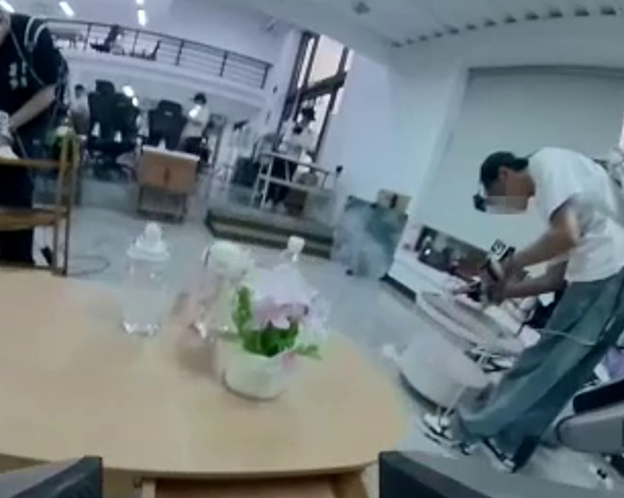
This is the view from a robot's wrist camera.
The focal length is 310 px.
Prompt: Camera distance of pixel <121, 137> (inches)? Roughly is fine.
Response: That's 139 in.

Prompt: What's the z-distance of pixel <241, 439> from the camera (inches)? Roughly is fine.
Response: I'd estimate 14 in.

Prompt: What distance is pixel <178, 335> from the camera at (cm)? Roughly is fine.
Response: Looks like 54 cm.

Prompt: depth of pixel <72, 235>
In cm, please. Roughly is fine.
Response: Somewhere near 197 cm.

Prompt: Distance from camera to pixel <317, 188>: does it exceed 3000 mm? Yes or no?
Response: yes

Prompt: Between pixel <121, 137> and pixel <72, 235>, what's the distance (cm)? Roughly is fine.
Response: Roughly 216 cm in a straight line.

